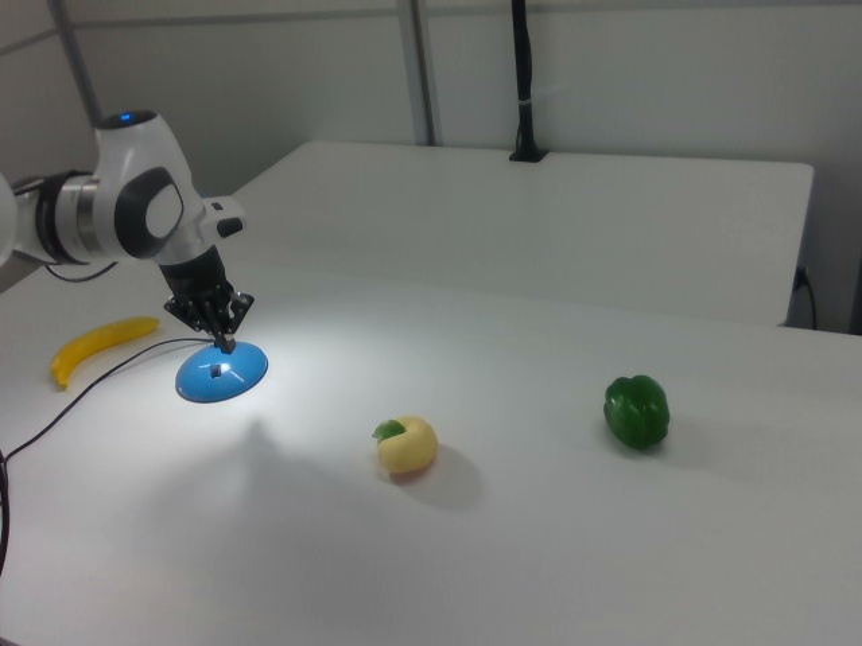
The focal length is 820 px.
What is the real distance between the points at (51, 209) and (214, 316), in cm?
27.0
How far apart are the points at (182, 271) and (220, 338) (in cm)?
13.9
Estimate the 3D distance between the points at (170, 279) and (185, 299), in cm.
6.1
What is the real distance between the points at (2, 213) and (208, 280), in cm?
37.5
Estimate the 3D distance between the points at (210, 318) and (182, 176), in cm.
21.3
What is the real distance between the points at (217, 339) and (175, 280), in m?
0.13
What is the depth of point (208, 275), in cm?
104.5
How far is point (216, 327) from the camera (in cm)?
111.8
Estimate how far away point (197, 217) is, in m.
1.00
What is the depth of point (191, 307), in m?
1.09
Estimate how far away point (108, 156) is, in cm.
89.7
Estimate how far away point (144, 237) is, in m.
0.89
